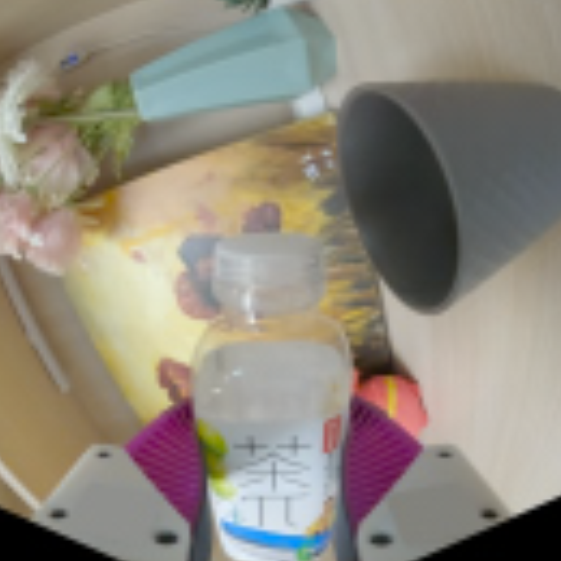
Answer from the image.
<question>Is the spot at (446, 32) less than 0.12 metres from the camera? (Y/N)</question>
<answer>N</answer>
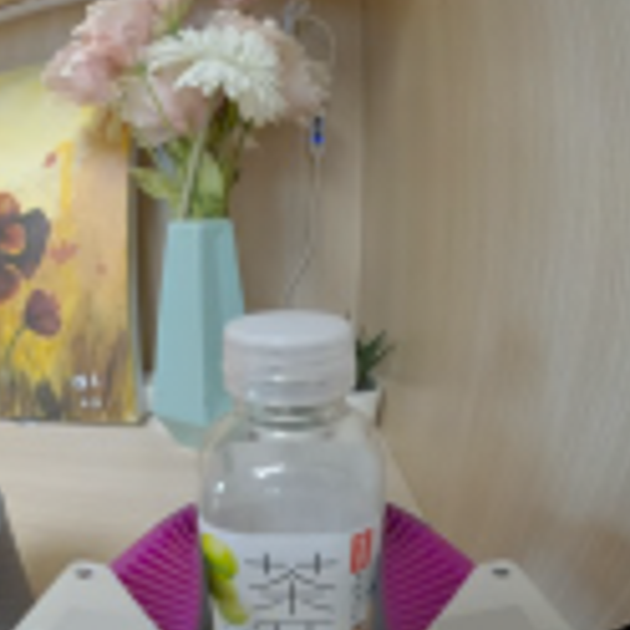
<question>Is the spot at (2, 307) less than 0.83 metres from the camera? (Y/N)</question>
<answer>Y</answer>
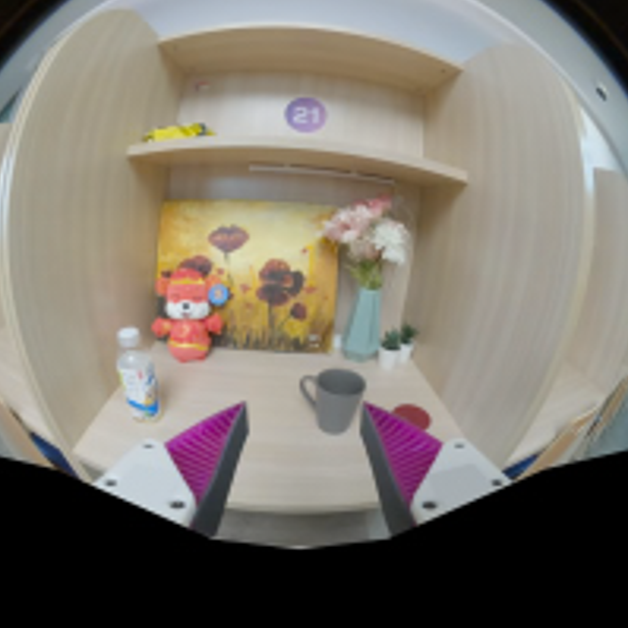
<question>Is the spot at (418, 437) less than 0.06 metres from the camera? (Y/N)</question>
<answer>N</answer>
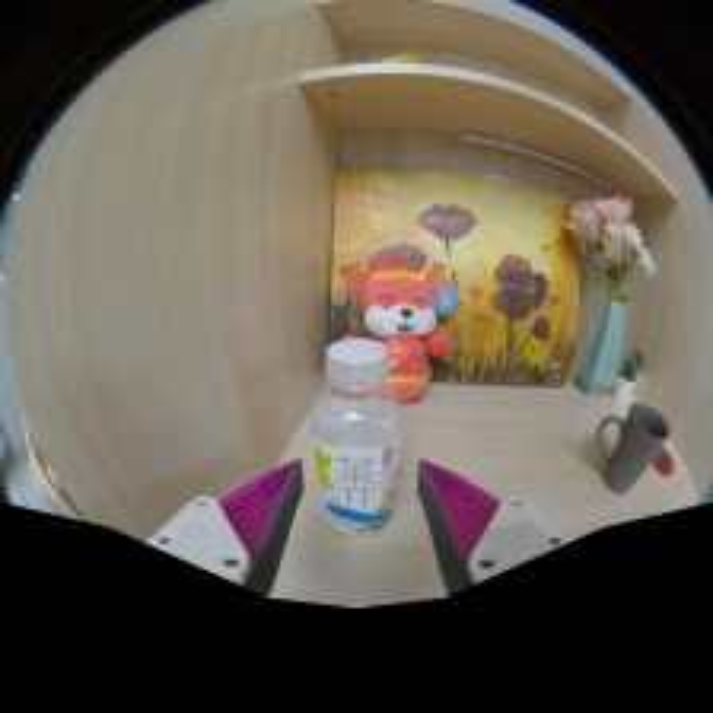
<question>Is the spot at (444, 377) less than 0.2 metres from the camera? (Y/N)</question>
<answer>N</answer>
